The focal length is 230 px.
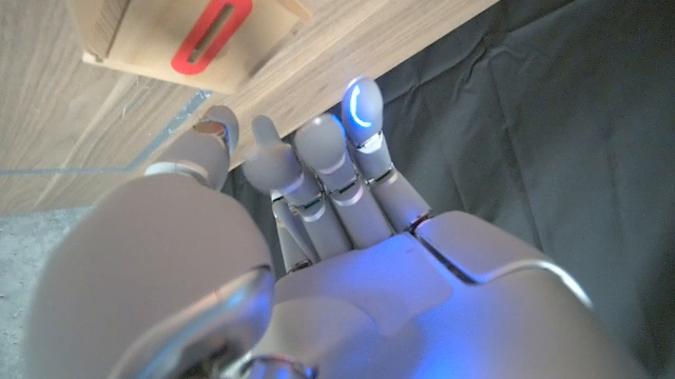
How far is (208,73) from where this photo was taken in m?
0.159

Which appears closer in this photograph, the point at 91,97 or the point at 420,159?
the point at 91,97

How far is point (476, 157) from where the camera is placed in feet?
1.368

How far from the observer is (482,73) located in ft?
1.298

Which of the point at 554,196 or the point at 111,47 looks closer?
the point at 111,47

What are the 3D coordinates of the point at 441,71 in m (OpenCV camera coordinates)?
(0.196, -0.207, 0.423)

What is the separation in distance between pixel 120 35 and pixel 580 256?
0.575 metres

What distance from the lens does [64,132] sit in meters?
0.292

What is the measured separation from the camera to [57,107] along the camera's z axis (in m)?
0.255

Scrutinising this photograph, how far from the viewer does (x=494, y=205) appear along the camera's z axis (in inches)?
16.28

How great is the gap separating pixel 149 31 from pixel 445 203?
463 millimetres

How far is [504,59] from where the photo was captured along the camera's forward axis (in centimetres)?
38.0

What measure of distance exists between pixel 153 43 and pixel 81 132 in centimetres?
28.9

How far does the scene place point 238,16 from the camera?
0.128 meters

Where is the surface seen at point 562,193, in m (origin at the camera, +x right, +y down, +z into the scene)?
(0.361, -0.004, 0.368)

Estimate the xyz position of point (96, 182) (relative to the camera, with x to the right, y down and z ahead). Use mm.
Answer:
(-445, -23, 443)

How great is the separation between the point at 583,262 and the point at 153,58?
1.872ft

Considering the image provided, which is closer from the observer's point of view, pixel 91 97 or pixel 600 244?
pixel 91 97

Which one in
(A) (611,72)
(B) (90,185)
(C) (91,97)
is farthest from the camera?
(B) (90,185)

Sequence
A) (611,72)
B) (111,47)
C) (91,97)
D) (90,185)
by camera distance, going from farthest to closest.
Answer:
1. (90,185)
2. (611,72)
3. (91,97)
4. (111,47)

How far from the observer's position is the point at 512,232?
40.6cm

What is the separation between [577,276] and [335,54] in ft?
1.616

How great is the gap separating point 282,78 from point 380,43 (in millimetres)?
157
